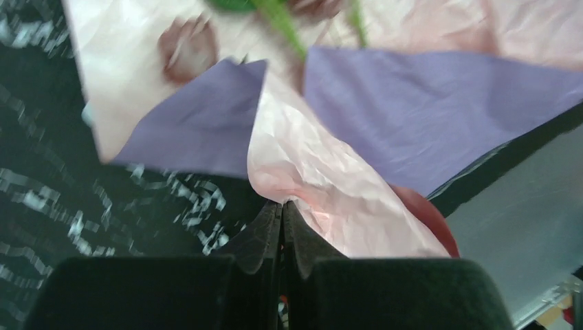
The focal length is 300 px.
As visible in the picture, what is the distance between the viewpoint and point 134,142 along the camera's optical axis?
9.70 inches

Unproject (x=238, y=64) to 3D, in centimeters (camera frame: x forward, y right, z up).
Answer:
(24.3, -3.9, 8.5)

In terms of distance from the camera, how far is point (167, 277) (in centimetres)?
3.2

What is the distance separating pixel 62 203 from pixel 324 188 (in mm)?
236

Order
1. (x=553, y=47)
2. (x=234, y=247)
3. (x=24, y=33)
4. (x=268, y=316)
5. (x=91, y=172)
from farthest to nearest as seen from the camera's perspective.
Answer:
(x=553, y=47)
(x=91, y=172)
(x=24, y=33)
(x=234, y=247)
(x=268, y=316)

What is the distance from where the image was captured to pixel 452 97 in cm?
29.8

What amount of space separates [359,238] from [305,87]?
0.143 m

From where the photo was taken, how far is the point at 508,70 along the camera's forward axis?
0.949 ft

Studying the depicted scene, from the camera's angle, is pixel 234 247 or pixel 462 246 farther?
pixel 462 246

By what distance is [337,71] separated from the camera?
0.840 feet

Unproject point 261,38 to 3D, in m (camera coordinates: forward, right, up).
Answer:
(0.248, -0.021, 0.108)

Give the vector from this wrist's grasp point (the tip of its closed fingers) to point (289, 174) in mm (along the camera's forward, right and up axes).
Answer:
(2, 4, 14)

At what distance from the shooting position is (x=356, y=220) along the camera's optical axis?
16.4 cm

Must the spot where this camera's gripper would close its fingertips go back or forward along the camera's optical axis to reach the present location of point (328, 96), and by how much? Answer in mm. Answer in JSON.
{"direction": "forward", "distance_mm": 114}

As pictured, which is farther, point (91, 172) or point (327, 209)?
point (91, 172)

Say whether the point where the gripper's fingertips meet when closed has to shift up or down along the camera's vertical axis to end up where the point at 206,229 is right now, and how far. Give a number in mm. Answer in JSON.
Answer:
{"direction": "down", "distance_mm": 46}

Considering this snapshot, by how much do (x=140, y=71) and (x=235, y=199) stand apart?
0.471 ft

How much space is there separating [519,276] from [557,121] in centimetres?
31.6

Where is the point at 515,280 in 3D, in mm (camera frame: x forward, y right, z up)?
(558, 436, -215)

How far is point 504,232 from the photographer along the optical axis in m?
0.478

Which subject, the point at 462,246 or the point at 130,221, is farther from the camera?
the point at 462,246

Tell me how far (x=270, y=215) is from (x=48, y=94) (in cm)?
21.4

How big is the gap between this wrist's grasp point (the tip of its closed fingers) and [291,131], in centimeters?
3.9

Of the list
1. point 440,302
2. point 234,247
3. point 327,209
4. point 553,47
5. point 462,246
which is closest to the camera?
point 440,302

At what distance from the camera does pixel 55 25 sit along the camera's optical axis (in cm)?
20.4

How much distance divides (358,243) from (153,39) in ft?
0.680

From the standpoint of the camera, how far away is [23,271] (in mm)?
268
